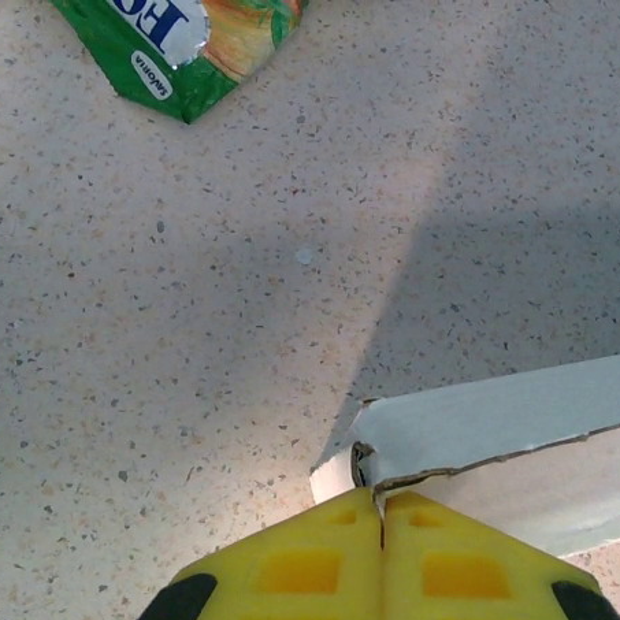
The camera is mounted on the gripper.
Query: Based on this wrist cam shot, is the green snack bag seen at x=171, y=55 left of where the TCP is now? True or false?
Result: True
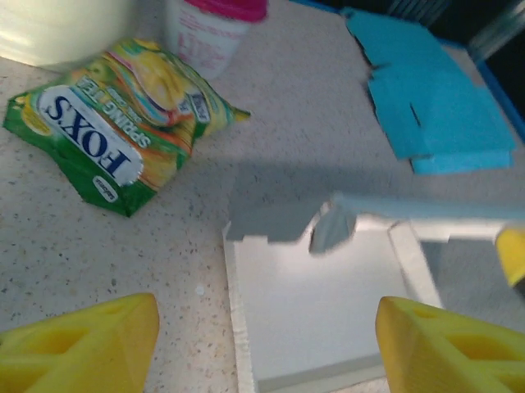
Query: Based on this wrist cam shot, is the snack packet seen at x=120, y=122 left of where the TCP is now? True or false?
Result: True
